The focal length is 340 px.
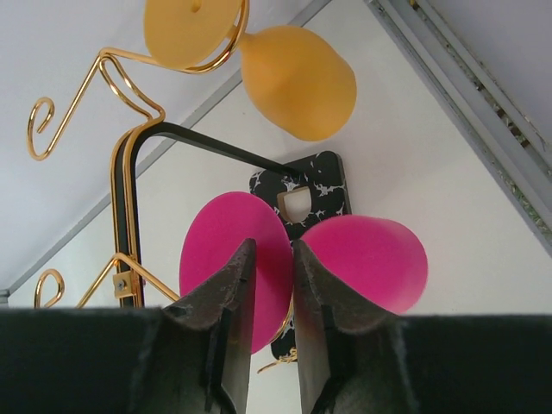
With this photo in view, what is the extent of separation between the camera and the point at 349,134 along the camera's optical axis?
447 millimetres

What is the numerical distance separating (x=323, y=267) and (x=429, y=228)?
0.321m

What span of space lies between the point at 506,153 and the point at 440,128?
74 mm

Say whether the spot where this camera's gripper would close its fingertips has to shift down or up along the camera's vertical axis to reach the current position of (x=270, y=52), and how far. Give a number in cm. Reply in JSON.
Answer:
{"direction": "up", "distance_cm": 12.2}

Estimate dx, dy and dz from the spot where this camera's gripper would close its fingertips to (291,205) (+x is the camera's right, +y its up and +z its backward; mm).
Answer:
(20, 19, -312)

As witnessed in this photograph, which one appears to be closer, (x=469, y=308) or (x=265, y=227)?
(x=265, y=227)

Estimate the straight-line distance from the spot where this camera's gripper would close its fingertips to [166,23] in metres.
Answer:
0.140

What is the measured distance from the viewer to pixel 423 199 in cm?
39.3

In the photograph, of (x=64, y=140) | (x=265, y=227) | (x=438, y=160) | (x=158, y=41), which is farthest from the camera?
(x=64, y=140)

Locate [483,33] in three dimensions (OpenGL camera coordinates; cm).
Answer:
(21.7, 18.4, -35.4)

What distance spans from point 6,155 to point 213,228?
546 millimetres

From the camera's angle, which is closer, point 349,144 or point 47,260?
point 349,144

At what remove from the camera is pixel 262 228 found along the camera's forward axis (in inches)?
5.89

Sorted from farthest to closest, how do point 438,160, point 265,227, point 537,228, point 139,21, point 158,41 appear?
point 139,21 > point 438,160 > point 537,228 > point 158,41 > point 265,227

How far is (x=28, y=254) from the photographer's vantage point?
0.816 m

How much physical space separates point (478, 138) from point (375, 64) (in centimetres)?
15.9

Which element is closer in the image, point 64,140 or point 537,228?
point 537,228

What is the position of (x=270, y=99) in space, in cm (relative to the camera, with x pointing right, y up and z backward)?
(-0.6, 8.1, -25.4)

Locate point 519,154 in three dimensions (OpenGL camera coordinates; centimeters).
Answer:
(25.9, 5.6, -35.8)

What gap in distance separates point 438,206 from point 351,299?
34.4 cm

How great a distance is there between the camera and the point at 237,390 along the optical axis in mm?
69

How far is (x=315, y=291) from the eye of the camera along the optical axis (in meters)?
0.089

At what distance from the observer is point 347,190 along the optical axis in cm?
43.4

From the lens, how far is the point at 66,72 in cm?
44.6

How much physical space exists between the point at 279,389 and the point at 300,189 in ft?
0.916

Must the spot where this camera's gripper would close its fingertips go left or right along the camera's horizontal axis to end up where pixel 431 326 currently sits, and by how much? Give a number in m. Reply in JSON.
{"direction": "right", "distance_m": 0.017}

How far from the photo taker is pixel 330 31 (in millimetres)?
475
